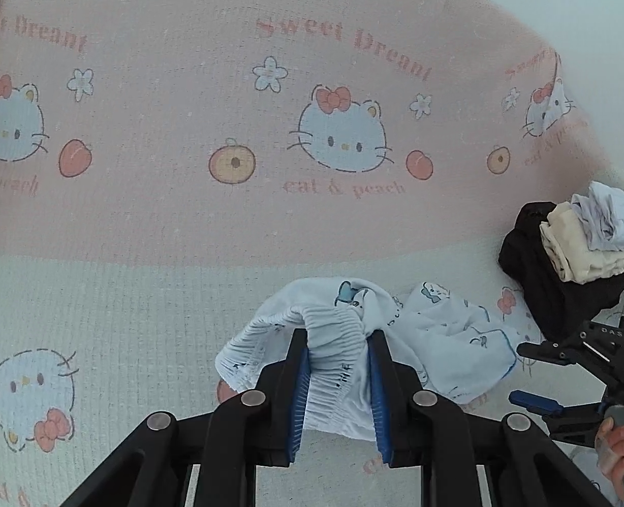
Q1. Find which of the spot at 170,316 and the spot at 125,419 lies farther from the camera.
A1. the spot at 170,316

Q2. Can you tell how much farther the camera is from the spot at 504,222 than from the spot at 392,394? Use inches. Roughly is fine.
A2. 19 inches

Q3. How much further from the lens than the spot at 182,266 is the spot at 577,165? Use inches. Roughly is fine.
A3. 6 inches

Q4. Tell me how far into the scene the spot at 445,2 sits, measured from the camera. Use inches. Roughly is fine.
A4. 16 inches

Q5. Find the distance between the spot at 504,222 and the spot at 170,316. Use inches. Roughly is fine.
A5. 24 inches

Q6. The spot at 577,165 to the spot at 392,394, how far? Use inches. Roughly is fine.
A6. 29 inches

